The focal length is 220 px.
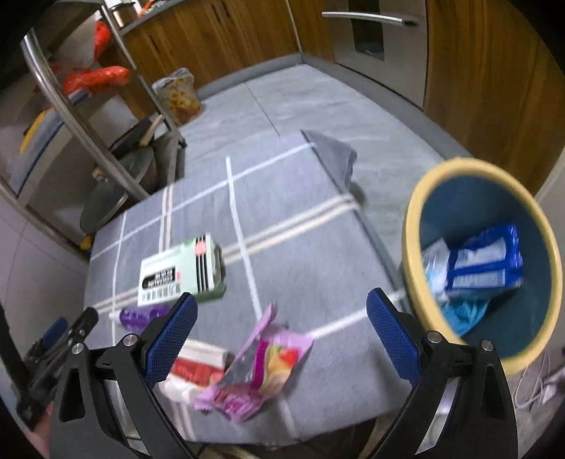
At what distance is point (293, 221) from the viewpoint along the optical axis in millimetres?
252

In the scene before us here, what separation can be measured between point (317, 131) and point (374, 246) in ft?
2.030

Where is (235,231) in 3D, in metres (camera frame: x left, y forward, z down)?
(0.060, 0.268, -0.003)

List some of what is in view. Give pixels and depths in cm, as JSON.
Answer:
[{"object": "blue bin", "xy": [456, 209], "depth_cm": 24.8}, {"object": "patterned bag", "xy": [180, 94], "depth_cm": 89.2}, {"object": "box", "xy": [180, 272], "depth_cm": 23.5}, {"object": "bottle", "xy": [145, 316], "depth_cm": 20.2}, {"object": "red wrapper", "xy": [194, 371], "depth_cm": 16.4}, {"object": "pink snack wrapper", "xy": [258, 367], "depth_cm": 13.6}]

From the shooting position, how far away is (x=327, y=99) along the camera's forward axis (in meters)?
0.818

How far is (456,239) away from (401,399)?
302mm

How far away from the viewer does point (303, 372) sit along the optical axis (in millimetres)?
166

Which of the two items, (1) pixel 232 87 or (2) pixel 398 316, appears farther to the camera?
(1) pixel 232 87

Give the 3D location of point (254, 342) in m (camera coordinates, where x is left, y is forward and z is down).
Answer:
(0.023, 0.154, 0.086)

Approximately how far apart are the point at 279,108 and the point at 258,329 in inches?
36.74

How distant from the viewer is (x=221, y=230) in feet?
0.898

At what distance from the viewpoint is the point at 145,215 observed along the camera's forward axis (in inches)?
13.32

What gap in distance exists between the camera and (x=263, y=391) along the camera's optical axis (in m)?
0.133

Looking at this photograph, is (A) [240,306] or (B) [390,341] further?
(A) [240,306]

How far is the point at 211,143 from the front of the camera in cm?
83.7

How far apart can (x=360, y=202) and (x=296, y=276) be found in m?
0.366

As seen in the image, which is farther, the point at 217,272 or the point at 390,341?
the point at 217,272

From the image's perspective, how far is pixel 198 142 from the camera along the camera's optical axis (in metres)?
0.874
